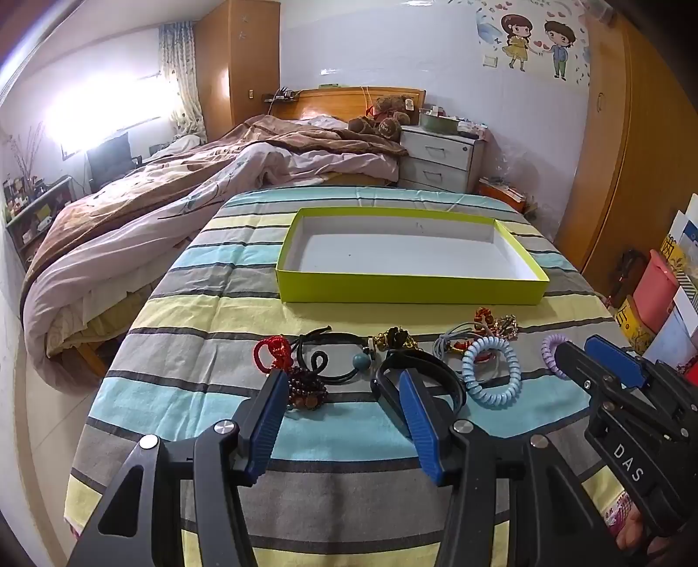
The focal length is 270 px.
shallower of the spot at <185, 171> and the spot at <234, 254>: the spot at <234, 254>
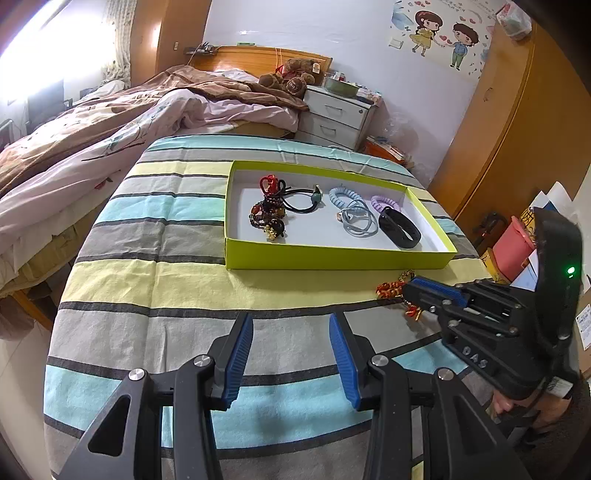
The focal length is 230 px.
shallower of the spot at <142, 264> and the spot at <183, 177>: the spot at <142, 264>
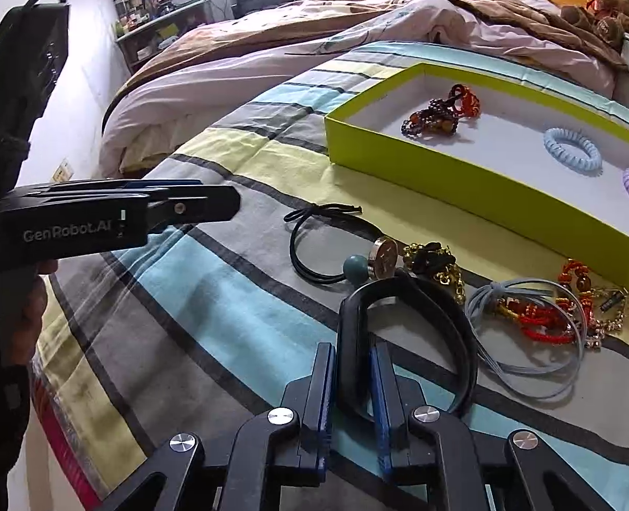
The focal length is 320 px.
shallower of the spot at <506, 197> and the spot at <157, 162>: the spot at <506, 197>
